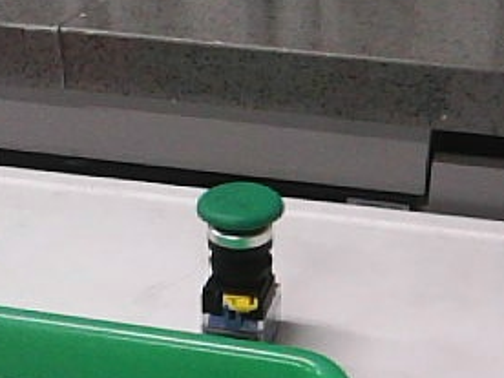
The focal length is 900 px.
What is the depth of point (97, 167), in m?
0.589
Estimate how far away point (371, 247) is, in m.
0.513
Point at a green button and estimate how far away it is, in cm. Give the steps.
Pixel: (240, 207)
Edges: (198, 207), (282, 207)
Size in the image = 282 - 198 = 84 px
True size: about 3.6 cm
Depth = focal length * true size / size in the image = 900 * 3.6 / 84 = 38.6 cm
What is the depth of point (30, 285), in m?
0.469
